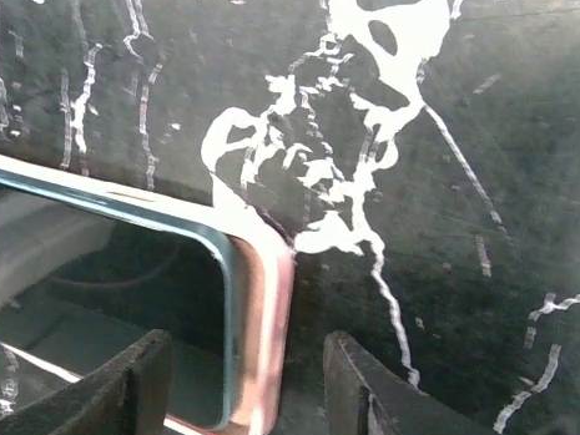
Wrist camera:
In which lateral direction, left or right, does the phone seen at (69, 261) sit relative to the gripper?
left

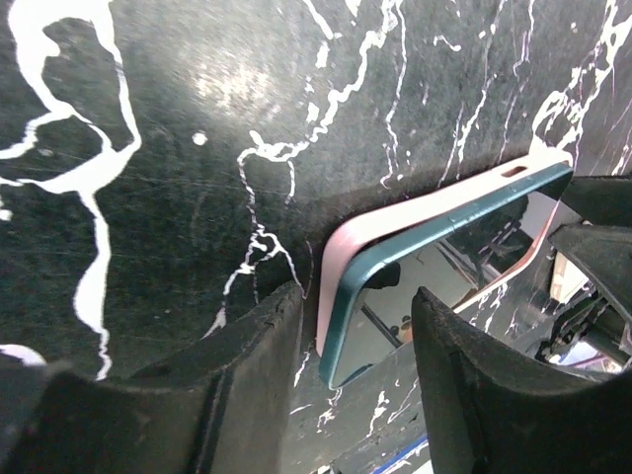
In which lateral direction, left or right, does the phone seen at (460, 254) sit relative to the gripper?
right

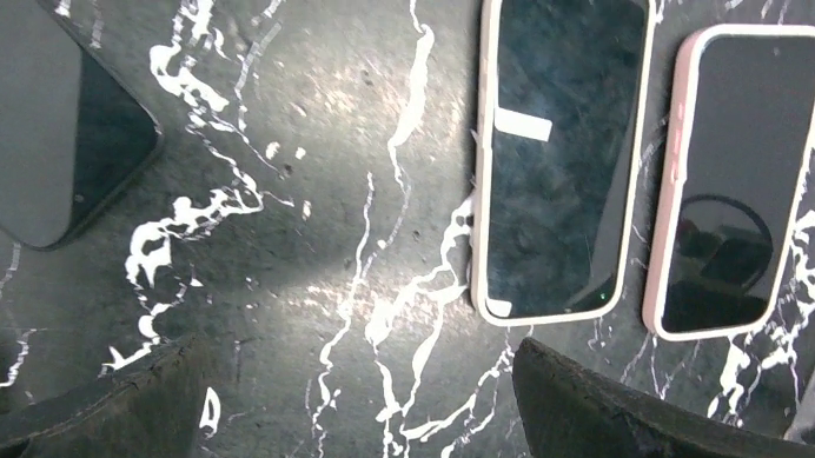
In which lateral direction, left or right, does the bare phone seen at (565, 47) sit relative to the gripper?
right

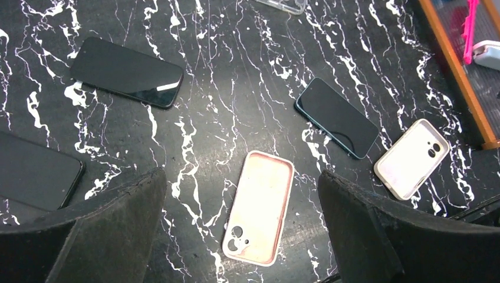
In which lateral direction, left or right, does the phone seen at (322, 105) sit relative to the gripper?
right

